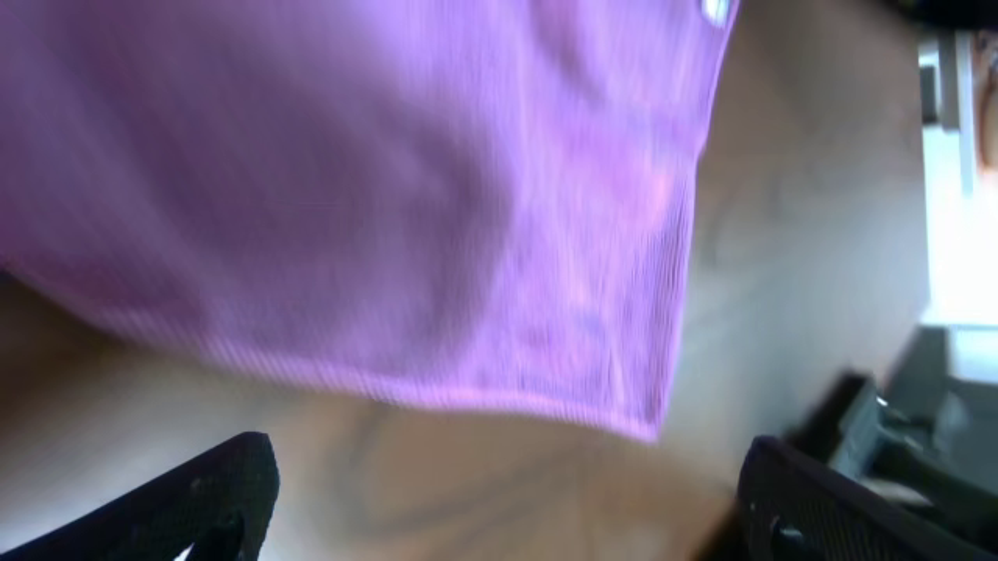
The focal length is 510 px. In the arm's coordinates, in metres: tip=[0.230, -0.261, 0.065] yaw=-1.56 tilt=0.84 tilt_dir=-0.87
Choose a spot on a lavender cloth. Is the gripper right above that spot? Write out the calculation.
Lavender cloth: at (348, 194)
Where the gripper would land: (335, 398)
Offset right in the image ≈ 0.001 m
Offset up in the image ≈ 0.062 m
Image right, in the arm's axes = (cos(yaw), sin(yaw)) = (cos(-1.56), sin(-1.56)) = (0.011, -1.000)
Image up, in the arm's axes = (-sin(yaw), cos(yaw)) = (1.000, 0.011)
Move = offset right · image right + offset up · image up = 0.001 · (0.011, -1.000) + 0.062 · (1.000, 0.011) = (0.062, 0.000) m
Goal = tip + move = (0.230, -0.261) + (0.062, 0.000) = (0.292, -0.261) m
Distance to move = √(0.062² + 0.000²) = 0.062 m
Lined up (within 0.02 m)? 0.062 ≥ 0.02, so no
